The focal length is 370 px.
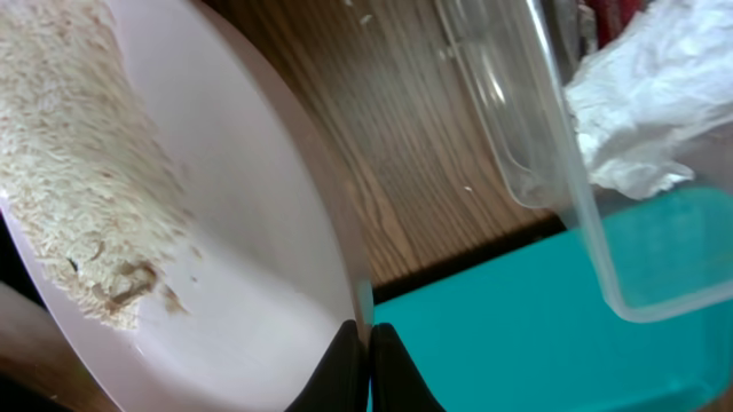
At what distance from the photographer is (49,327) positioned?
0.947 ft

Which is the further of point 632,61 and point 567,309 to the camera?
point 567,309

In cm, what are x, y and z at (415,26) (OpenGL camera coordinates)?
(2.4, 9.3, -19.0)

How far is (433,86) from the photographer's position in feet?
0.680

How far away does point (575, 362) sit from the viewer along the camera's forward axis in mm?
357

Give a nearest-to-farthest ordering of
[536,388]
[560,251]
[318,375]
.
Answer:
[318,375], [560,251], [536,388]

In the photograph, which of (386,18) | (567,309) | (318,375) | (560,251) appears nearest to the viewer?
(318,375)

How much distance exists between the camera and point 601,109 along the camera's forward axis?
0.513 ft

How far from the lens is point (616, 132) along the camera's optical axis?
0.208 metres

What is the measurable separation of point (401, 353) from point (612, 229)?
258 millimetres

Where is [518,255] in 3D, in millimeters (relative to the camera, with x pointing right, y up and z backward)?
(112, -36, -276)

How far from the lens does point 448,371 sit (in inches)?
13.78

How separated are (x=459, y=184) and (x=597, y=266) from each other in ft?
0.353

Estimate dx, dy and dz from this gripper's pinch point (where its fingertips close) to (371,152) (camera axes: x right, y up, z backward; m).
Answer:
(0.003, 0.067, -0.131)

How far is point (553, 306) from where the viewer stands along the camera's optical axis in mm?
311

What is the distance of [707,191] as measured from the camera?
0.248 meters

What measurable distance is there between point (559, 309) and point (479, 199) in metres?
0.142

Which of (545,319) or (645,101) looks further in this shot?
(545,319)

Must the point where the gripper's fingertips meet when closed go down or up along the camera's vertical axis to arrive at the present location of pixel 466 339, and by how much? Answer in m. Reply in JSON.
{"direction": "down", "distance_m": 0.082}

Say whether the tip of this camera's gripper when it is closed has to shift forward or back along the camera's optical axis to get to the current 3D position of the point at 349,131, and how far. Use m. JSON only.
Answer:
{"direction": "forward", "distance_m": 0.123}

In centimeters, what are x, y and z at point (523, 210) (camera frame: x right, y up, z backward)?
(10.8, -0.2, -25.7)

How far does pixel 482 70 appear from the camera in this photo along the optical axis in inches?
8.01

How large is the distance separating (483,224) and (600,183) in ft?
0.249

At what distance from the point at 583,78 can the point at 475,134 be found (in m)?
0.091

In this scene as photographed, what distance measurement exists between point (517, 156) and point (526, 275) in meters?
0.107

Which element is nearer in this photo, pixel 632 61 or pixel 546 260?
pixel 632 61

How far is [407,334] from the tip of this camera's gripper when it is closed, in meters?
0.237
